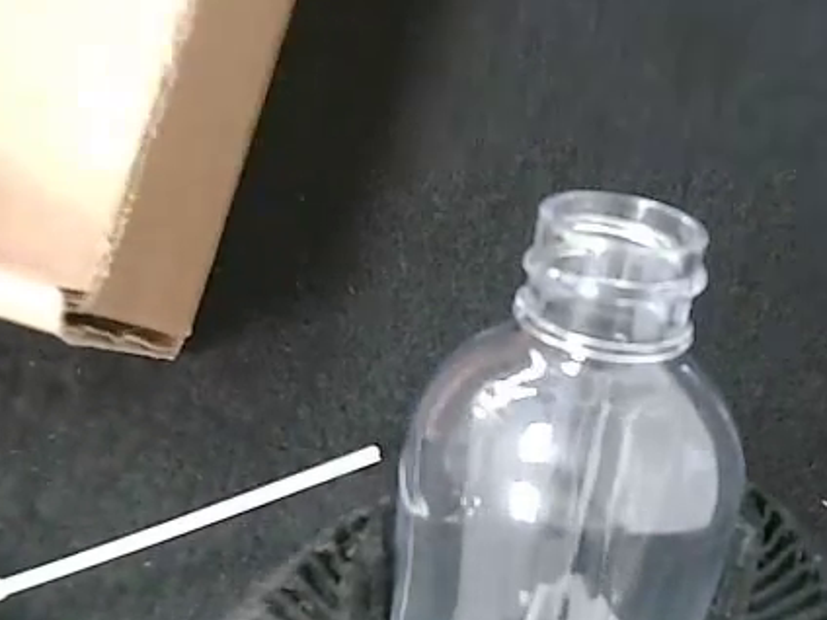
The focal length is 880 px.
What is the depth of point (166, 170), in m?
0.145
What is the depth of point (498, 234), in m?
0.191
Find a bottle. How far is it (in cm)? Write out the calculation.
Pixel: (574, 466)
Opposite edges: (397, 531), (724, 558)
Size in pixels = sqrt((724 - 397)^2 + (558 - 531)^2) = 328 px
Actual size: about 4.4 cm
Distance from the camera = focal length * actual size / size in pixels = 880 * 4.4 / 328 = 11.8 cm
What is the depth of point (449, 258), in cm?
19.0
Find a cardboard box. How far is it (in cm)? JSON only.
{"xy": [98, 78], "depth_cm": 19.0}
